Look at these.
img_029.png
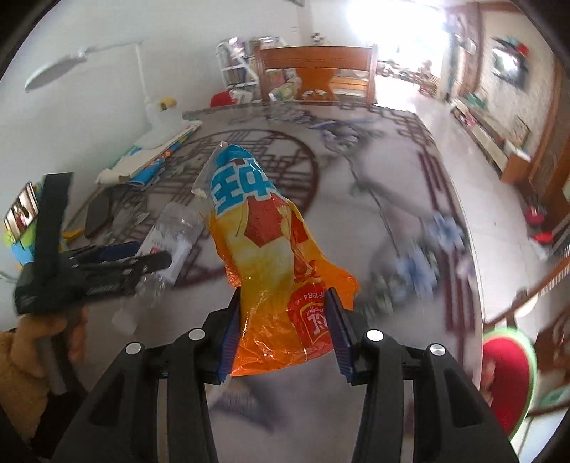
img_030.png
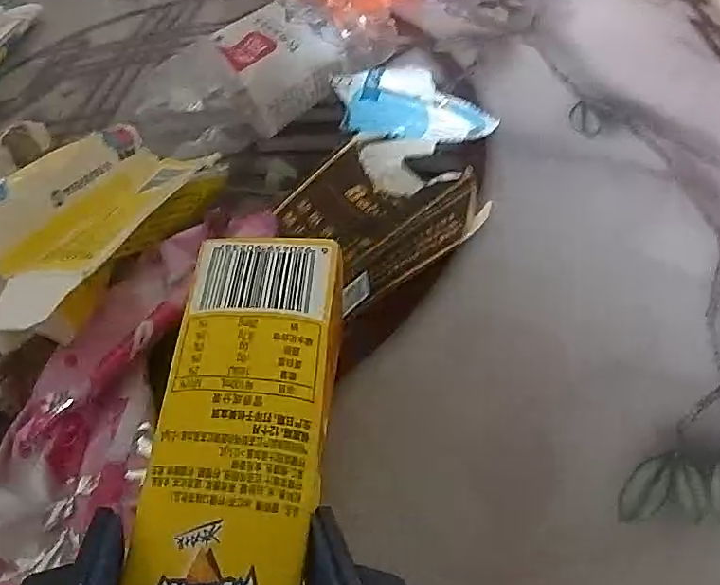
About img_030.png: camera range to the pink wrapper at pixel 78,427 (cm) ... 15
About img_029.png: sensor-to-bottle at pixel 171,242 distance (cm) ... 22
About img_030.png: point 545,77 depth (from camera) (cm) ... 30
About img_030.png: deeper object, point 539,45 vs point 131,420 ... point 539,45
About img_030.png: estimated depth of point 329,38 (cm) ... 25
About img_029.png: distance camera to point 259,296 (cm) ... 10
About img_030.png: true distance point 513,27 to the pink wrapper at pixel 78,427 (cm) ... 34
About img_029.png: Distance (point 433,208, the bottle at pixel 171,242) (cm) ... 35
